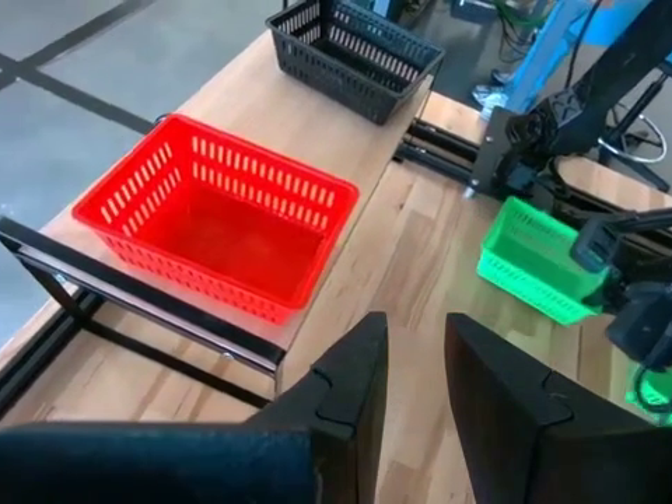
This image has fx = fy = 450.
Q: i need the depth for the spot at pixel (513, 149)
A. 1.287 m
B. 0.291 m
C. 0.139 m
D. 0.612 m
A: D
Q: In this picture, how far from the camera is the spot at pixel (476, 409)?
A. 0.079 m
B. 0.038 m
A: A
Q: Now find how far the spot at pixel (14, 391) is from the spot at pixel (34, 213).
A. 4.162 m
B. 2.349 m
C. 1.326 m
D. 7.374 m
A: C
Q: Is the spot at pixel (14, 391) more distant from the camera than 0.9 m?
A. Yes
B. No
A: B
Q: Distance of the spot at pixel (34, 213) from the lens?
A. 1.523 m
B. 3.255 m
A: A
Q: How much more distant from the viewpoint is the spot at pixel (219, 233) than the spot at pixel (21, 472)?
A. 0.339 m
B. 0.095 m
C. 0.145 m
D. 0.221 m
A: A
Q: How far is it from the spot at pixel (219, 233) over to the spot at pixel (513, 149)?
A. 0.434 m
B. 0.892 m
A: A
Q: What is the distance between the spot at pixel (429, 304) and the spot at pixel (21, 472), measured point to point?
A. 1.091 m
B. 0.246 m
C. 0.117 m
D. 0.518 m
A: D
